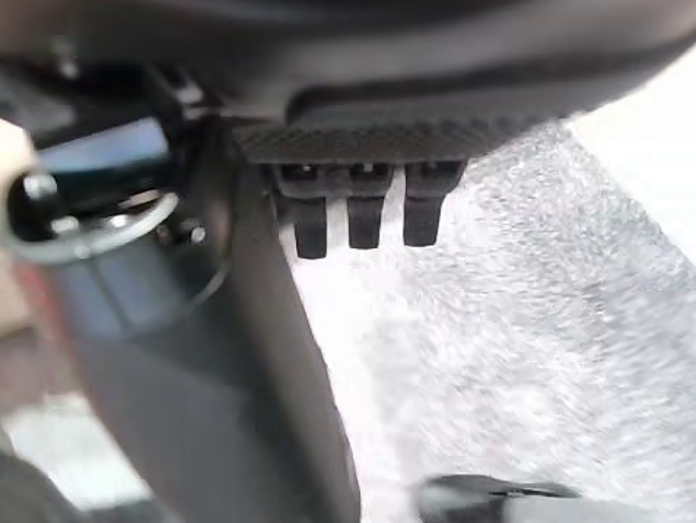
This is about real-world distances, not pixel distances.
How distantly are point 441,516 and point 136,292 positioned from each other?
1.792 feet

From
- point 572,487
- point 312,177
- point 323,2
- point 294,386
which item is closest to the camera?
point 323,2

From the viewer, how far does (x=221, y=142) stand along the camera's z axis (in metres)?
0.060

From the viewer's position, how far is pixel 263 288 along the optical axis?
6.1cm

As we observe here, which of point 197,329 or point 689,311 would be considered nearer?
point 197,329

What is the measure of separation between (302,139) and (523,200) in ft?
2.012

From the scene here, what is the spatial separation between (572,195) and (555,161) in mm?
58

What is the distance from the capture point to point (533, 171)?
0.646 metres

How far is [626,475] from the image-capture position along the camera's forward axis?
0.482 m

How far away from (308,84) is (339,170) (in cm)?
5.1

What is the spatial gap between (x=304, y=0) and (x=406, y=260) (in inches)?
22.91

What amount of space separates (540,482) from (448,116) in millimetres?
544

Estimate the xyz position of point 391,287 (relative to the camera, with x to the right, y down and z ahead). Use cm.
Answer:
(5.9, 3.5, 60.9)

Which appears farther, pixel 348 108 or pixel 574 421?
pixel 574 421

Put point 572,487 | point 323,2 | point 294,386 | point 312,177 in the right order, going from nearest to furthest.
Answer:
point 323,2
point 294,386
point 312,177
point 572,487

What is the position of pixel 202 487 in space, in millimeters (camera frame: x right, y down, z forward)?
(-22, 34, 64)

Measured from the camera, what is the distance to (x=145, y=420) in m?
0.057

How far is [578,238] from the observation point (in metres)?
0.600

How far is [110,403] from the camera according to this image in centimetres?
5.5

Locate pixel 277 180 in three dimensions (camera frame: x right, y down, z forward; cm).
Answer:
(-1.7, -1.9, 10.4)

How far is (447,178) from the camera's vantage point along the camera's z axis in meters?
0.115

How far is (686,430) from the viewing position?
0.492 metres
